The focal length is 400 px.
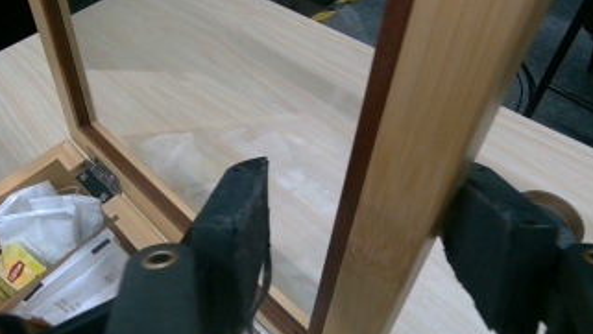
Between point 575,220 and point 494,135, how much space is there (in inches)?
3.45

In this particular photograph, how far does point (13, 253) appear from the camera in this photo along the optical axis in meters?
0.23

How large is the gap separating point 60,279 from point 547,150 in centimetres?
33.9

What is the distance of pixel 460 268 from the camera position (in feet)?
0.27

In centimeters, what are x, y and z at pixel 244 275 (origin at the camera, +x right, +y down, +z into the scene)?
(-1.0, 2.0, 7.6)

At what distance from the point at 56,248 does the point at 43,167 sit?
54 mm

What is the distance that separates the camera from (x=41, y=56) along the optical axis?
45.8 centimetres

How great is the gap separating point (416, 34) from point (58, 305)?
0.739 ft

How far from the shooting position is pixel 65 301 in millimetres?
212

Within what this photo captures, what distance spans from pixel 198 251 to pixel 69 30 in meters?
0.19

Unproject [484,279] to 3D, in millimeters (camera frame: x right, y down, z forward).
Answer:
(36, 22, 75)

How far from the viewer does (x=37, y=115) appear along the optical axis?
0.40 meters

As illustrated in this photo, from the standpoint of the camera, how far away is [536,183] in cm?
28.9

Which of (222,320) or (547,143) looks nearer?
(222,320)

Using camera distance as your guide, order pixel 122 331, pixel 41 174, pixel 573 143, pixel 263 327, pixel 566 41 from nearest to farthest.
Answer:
pixel 122 331
pixel 263 327
pixel 41 174
pixel 573 143
pixel 566 41

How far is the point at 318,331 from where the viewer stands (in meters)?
0.14

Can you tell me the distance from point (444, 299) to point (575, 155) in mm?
163

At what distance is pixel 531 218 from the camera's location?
6.8cm

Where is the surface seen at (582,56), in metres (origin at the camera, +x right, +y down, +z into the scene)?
(0.931, -0.361, 1.240)

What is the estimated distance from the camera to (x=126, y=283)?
64 millimetres

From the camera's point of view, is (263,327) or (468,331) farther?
(468,331)

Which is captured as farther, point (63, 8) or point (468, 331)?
point (468, 331)

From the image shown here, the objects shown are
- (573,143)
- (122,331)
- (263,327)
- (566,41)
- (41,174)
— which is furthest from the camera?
(566,41)
